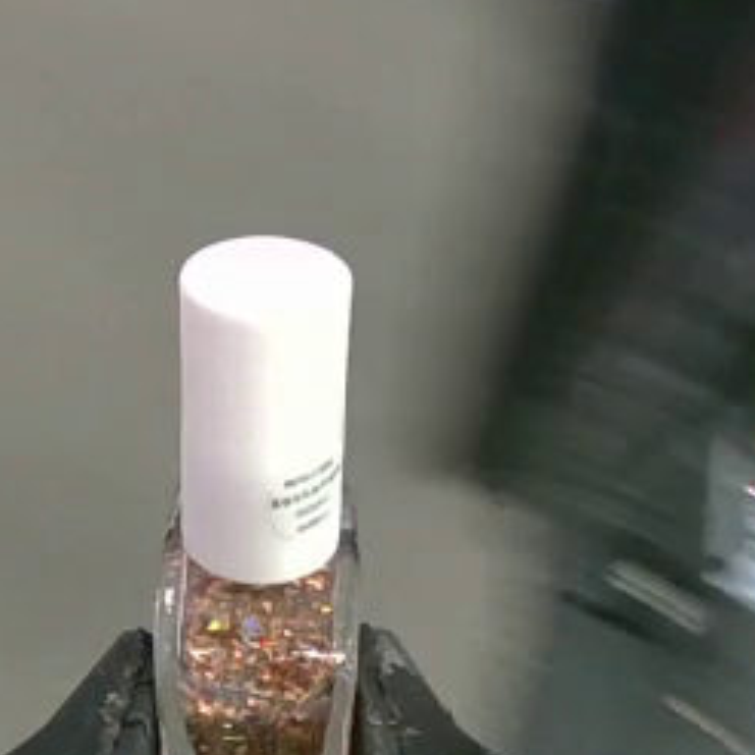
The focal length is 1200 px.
A puck slides from the bottle at (258, 582) horizontally toward the left border of the image. Will it go over the image's central vertical line?
Answer:
No.
Going by the picture, should the bottle at (258, 582) be shifted right or left to make it less off-centre?
Answer:
Right.
After a quarter turn clockwise of the image, which of the white cap at (267, 304) or the bottle at (258, 582) lies closer to the left edge?
Answer:
The bottle.
